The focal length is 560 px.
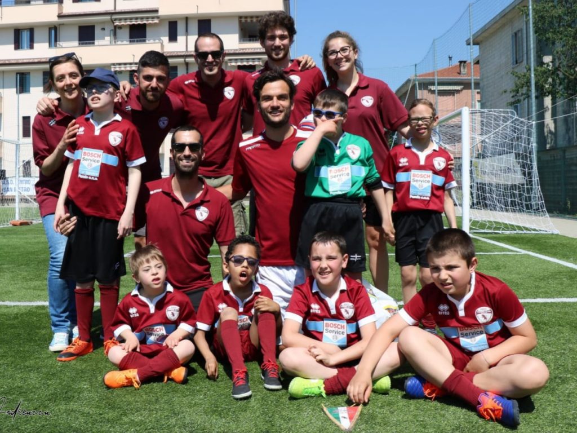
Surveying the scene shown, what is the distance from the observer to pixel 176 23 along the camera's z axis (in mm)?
36750

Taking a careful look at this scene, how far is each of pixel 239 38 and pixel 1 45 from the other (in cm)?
1702

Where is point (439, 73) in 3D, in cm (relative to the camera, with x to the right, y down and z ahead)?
(1012, -962, 3781)

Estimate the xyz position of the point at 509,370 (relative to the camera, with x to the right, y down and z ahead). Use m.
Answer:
(1.03, 0.72, 2.63)

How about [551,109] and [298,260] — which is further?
[551,109]

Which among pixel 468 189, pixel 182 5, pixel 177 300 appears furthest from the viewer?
pixel 182 5

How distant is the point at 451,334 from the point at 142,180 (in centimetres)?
250

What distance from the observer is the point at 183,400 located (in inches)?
113

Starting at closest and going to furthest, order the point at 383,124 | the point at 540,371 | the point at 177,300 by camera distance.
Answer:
the point at 540,371
the point at 177,300
the point at 383,124

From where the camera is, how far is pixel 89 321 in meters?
3.82

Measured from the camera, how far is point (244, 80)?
4609 mm

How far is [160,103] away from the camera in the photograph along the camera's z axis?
13.7 feet

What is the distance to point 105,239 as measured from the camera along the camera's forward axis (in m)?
3.71

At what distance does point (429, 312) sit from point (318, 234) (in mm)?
749

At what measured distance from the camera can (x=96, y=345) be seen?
3.99m

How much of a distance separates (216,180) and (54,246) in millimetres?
1286

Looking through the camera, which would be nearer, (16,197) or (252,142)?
(252,142)

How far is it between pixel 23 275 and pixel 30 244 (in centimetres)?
386

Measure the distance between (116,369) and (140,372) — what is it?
40 centimetres

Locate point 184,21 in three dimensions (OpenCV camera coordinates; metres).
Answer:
(-6.73, -12.60, 36.47)

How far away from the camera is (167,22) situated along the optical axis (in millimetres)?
36812

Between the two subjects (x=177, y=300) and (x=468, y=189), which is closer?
(x=177, y=300)

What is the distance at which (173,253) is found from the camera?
3764 mm
